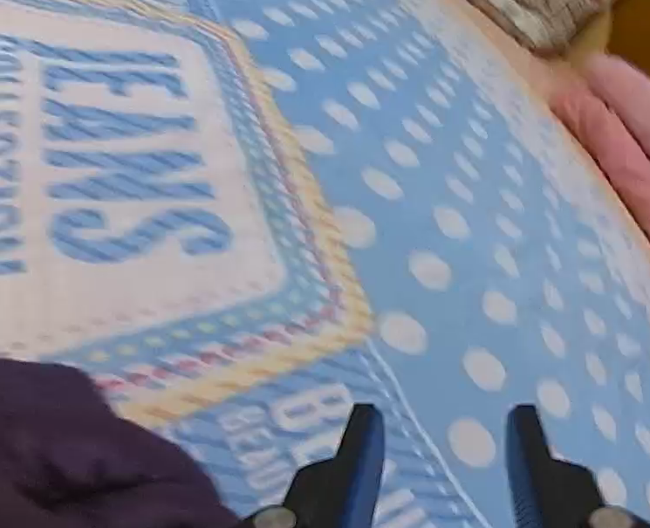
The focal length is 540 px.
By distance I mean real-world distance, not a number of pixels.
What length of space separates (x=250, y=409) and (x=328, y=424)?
0.133 ft

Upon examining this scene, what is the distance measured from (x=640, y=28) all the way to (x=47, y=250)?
135.3 centimetres

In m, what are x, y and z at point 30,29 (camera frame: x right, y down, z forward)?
(-0.211, -0.158, 0.308)

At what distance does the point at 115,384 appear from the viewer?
20.8 centimetres

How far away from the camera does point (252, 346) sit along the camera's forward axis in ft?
0.848

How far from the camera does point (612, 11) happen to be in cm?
112.8

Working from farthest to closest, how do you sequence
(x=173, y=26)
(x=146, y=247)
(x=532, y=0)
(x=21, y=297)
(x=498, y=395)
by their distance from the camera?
(x=532, y=0) → (x=173, y=26) → (x=498, y=395) → (x=146, y=247) → (x=21, y=297)

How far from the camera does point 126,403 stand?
0.206 m

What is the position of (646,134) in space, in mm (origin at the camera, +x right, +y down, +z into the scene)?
(471, -203, 690)

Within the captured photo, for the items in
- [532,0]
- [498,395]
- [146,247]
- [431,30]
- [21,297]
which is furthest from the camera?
[532,0]

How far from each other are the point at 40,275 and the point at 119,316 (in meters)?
0.042

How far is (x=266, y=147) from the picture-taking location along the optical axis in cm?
36.8

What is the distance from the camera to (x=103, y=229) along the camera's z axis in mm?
253

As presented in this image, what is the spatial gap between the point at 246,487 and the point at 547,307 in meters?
0.299

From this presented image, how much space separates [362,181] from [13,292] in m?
0.264

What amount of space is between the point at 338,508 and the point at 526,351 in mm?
312

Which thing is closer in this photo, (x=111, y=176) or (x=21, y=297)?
(x=21, y=297)

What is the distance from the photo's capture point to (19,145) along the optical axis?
0.251m

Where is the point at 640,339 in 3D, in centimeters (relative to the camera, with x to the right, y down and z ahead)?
(30.4, 7.2, 45.8)

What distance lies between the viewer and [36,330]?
0.662 feet

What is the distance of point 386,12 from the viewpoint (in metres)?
0.705

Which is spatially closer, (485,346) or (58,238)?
(58,238)

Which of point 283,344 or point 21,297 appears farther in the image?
point 283,344
